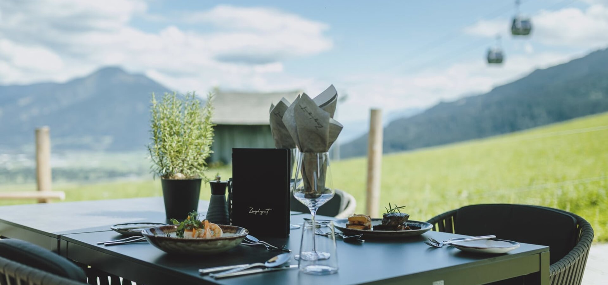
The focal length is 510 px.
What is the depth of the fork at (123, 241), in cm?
159.3
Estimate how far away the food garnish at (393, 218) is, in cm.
178.2
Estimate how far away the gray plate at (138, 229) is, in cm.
170.8
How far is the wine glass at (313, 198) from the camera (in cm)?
146.9
